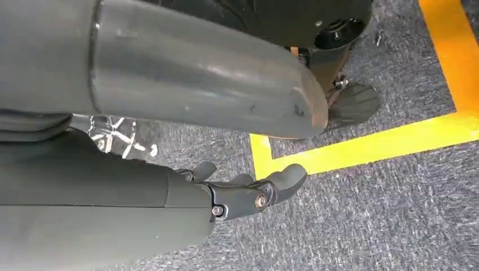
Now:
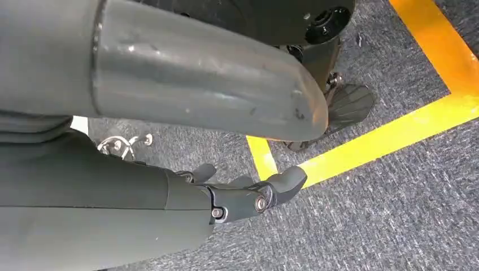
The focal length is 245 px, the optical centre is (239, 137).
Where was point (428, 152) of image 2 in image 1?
[419, 165]
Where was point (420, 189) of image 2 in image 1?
[403, 199]
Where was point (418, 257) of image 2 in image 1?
[386, 260]
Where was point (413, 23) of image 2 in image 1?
[437, 30]
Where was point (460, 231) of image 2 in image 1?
[431, 243]
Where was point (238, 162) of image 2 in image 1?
[235, 141]
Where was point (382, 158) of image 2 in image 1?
[374, 163]
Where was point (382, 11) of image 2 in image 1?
[409, 11]
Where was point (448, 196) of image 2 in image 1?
[427, 210]
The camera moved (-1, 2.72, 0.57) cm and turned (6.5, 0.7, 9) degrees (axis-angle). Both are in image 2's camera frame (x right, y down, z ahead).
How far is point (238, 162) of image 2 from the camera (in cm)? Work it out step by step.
Same point in image 1: (235, 141)
Lens distortion: small
With the camera's turn undone = (235, 141) rotated by (-6.5, -0.7, -9) degrees = (235, 170)
Shift in y = 170 − 162 = 8 px, too small to triangulate
Estimated depth ≈ 80.6 cm
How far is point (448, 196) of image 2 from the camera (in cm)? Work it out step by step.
Same point in image 1: (427, 210)
Lens distortion: small
With the camera's turn undone = (427, 210) rotated by (-6.5, -0.7, -9) degrees = (440, 209)
Shift in y = 209 − 196 = 13 px
Pixels from centre = 209 − 137 = 72 px
Depth = (focal length × move down − pixels from centre × move ahead) ÷ shift = (245 × 2.72 − 72 × 0.57) ÷ 13 = (666.4 − 41.04) ÷ 13 = 625.36 ÷ 13 = 48.1 cm
